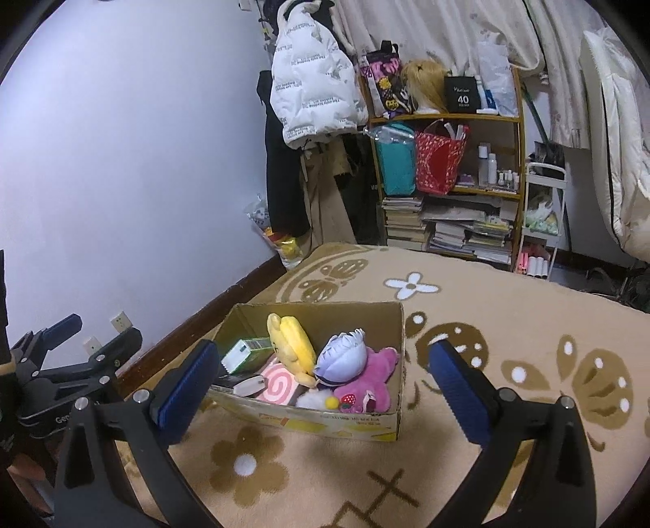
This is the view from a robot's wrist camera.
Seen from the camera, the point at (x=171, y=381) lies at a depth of 7.0 centimeters.
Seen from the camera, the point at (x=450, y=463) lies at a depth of 20.0 centimeters.
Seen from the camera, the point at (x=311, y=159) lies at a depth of 106.3 centimeters.
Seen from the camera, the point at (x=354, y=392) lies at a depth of 26.6 centimeters.
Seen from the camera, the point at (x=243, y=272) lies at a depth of 136.3 centimeters.
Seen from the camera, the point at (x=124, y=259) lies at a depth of 84.7 centimeters.
